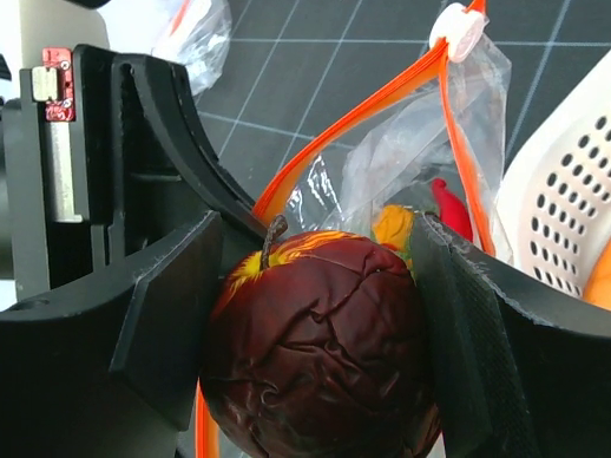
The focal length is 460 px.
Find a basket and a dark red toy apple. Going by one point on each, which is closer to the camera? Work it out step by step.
Basket: pixel (583, 187), depth ≈ 23.0 cm
Dark red toy apple: pixel (317, 346), depth ≈ 10.5 cm
Compare the depths: 10.5 < 23.0
Answer: dark red toy apple
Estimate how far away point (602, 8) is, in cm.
31.0
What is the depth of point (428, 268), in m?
0.13
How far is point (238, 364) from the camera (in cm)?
10.8
